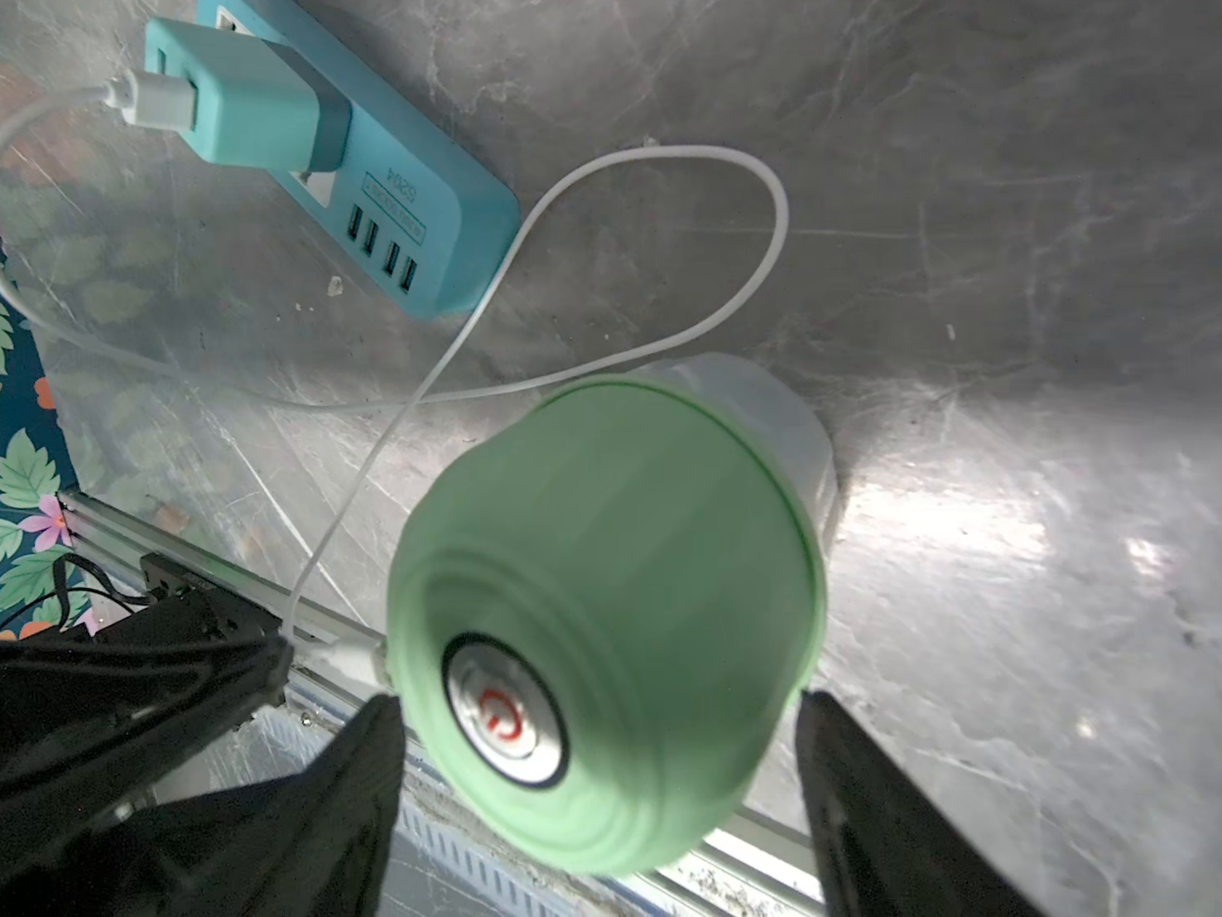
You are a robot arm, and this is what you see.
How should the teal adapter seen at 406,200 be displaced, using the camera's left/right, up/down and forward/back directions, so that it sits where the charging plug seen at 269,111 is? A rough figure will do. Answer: 38 mm to the left; 20 mm up; 18 mm back
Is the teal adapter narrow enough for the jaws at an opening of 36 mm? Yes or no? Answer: no
